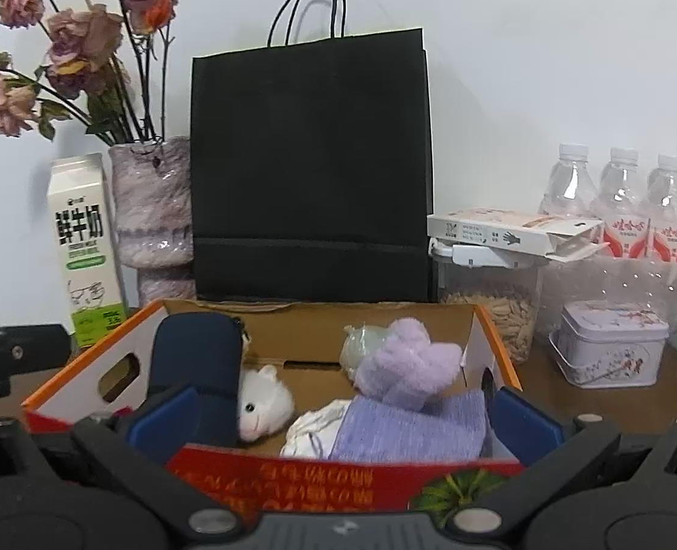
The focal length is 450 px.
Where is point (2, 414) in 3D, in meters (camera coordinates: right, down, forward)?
(-0.348, 0.141, 0.354)

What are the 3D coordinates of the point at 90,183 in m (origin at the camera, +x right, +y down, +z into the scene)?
(-0.296, -0.110, 0.473)

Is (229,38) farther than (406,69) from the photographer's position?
Yes

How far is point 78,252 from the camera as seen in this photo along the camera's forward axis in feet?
1.580

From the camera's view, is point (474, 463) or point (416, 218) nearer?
point (474, 463)

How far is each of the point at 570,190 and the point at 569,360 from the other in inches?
7.24

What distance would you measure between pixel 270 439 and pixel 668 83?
570 millimetres

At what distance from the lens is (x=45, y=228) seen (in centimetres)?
70.3

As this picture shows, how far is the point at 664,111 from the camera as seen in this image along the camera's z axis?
402 millimetres

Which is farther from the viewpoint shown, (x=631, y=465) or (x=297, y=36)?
(x=297, y=36)

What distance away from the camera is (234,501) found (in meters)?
0.235

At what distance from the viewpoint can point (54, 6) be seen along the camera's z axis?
549mm

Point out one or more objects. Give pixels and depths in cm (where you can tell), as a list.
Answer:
- purple cloth (413, 426): 29.4 cm
- navy case (195, 360): 31.3 cm
- white plush toy (263, 399): 32.8 cm
- open orange cardboard box (494, 348): 33.2 cm
- jar (491, 305)
- tin (613, 343): 36.3 cm

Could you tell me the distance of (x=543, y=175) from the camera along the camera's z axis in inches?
18.64

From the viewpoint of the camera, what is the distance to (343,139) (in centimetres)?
41.0

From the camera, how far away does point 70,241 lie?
47.4 cm

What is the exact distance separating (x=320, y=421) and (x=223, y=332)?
10.1 centimetres
